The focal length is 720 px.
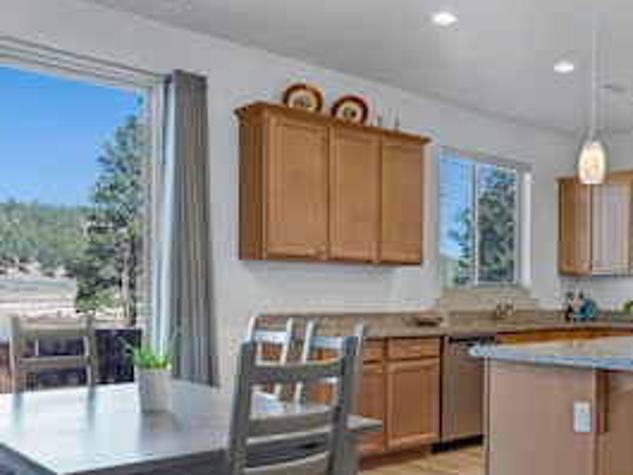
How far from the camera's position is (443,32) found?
4.64m

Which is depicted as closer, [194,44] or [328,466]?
[328,466]

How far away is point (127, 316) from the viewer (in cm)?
481

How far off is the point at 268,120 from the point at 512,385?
252cm

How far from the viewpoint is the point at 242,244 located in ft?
16.8

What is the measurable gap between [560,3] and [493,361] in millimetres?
2101

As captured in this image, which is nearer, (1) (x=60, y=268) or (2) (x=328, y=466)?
(2) (x=328, y=466)

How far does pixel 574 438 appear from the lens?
9.93 ft

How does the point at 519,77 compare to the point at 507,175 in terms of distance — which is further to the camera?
the point at 507,175

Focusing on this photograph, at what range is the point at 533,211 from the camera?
7059 millimetres

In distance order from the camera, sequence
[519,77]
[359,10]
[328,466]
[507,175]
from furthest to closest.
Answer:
[507,175] → [519,77] → [359,10] → [328,466]

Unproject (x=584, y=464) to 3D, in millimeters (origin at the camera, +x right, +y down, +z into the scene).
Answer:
(1195, 1015, 2972)

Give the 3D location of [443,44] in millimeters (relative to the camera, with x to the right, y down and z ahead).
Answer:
(880, -1286, 4866)

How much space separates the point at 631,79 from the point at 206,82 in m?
3.13

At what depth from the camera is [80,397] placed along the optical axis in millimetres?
3090

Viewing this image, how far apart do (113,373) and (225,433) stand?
266 cm

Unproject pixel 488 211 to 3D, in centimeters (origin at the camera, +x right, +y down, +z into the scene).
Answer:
(169, -25, 680)

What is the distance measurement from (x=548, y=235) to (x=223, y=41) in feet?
12.5

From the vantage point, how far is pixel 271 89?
17.7 feet

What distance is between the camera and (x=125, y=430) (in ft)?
7.83

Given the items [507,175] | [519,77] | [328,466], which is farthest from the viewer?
[507,175]

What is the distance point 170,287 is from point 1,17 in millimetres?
1693

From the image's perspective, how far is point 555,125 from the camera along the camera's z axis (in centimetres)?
696
